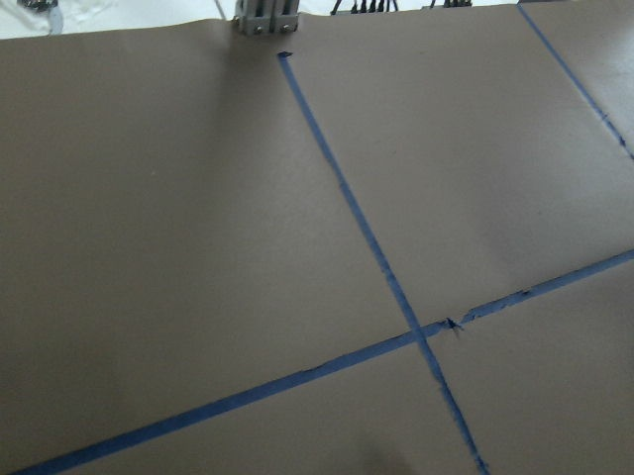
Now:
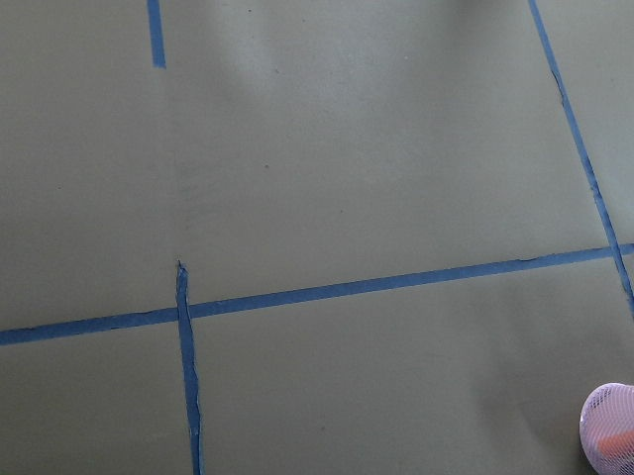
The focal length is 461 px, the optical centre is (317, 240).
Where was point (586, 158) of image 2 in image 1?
[374, 240]
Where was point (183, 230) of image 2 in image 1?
out of view
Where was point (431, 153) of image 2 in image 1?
[190, 272]
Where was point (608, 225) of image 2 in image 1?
[407, 307]
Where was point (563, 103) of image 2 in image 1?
[341, 187]
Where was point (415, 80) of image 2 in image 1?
[168, 196]
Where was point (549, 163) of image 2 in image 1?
[331, 254]
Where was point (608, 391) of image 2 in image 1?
out of view
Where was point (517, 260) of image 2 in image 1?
[302, 373]
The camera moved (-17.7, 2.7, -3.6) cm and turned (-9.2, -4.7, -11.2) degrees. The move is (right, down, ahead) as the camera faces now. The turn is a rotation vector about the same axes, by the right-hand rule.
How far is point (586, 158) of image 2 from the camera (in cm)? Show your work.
In image 1: (374, 240)
Lens distortion: small
With the camera's turn undone = (374, 240) rotated by (9.2, 4.7, 11.2) degrees = (420, 180)
Parallax in x = 420 − 586 = -166 px
Pixels from centre = 420 − 317 = 103 px
Depth = (focal length × move right − pixels from centre × move ahead) ÷ parallax = (461 × (-17.7) − 103 × (-3.6)) ÷ (-166) = (-8159.7 − (-370.8)) ÷ (-166) = -7788.9 ÷ (-166) = 46.9 cm
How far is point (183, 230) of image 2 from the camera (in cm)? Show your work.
In image 1: out of view, so can't triangulate
Depth by eye ≈ 35.8 cm
